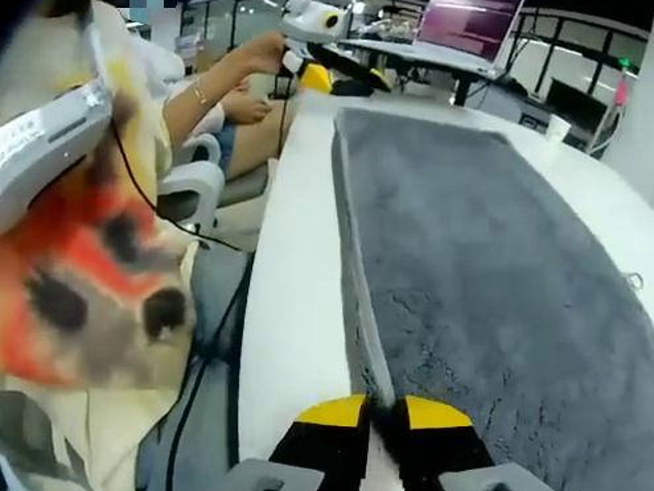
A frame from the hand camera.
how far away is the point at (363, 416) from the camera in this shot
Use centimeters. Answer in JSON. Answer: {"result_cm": 9}
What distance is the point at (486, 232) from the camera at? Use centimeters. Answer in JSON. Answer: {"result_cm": 21}
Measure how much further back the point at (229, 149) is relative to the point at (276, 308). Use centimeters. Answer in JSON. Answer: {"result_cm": 51}
